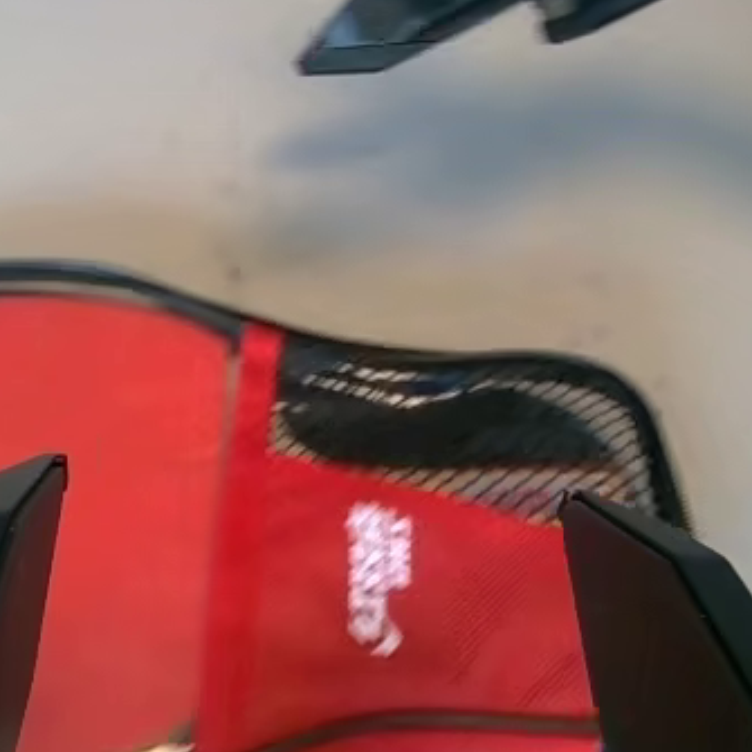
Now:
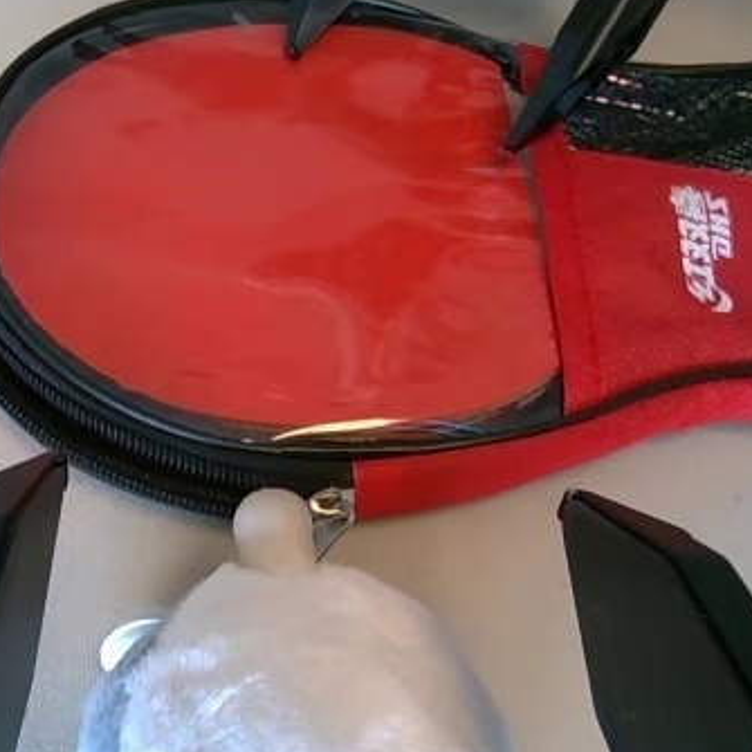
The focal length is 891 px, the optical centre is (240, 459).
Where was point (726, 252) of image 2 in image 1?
[402, 580]
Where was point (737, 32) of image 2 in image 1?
[507, 295]
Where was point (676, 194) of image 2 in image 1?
[358, 513]
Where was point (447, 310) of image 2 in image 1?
[98, 643]
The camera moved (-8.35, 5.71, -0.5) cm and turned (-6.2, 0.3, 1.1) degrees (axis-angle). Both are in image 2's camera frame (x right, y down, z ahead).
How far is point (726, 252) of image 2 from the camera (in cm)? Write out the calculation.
Same point in image 1: (402, 580)
Lens distortion: small
Without the rotation = (402, 580) rotated by (6.2, -0.3, -1.1) degrees = (397, 480)
Disparity in x = 397 - 726 = -329 px
Pixels from centre = 397 - 240 = 157 px
Depth = (focal length * move right - pixels from centre * move ahead) / disparity = (891 * (-8.35) - 157 * (-0.5)) / (-329) = (-7439.85 - (-78.5)) / (-329) = -7361.35 / (-329) = 22.4 cm
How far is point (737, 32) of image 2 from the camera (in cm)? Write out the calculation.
Same point in image 1: (507, 295)
Lens distortion: small
Without the rotation = (507, 295) rotated by (6.2, -0.3, -1.1) degrees = (505, 188)
Disparity in x = 505 - 737 = -232 px
Pixels from centre = 505 - 240 = 265 px
Depth = (focal length * move right - pixels from centre * move ahead) / disparity = (891 * (-8.35) - 265 * (-0.5)) / (-232) = (-7439.85 - (-132.5)) / (-232) = -7307.35 / (-232) = 31.5 cm
